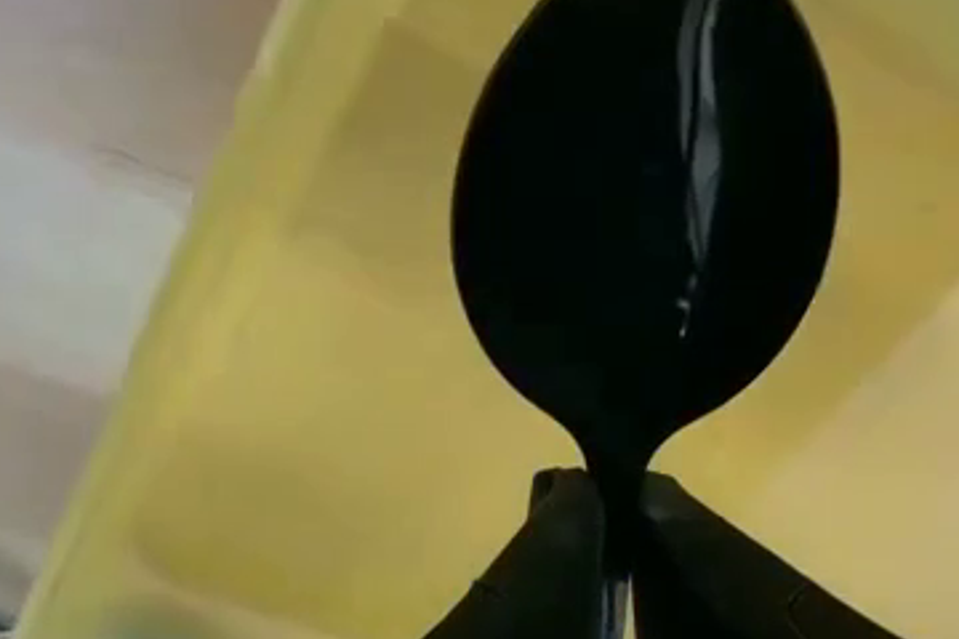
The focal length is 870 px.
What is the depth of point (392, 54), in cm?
13.0
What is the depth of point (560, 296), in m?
0.096
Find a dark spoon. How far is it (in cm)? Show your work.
Location: (645, 187)
Edges: (456, 181), (774, 354)
Size in pixels = sqrt((774 - 456)^2 + (354 - 181)^2) = 362 px
True size: about 4.1 cm
Distance = focal length * true size / size in pixels = 870 * 4.1 / 362 = 9.9 cm
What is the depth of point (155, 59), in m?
0.129
